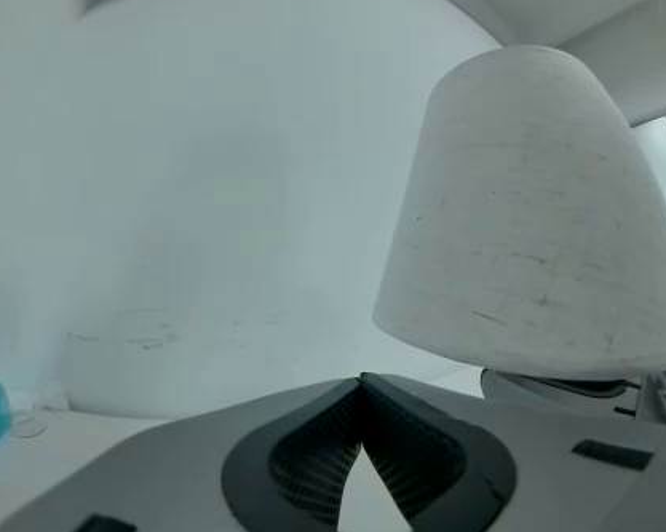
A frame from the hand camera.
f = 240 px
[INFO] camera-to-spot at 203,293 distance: 35.5 centimetres
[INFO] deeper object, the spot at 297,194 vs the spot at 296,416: The spot at 297,194
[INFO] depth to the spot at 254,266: 38.5 centimetres
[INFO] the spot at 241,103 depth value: 38.5 centimetres
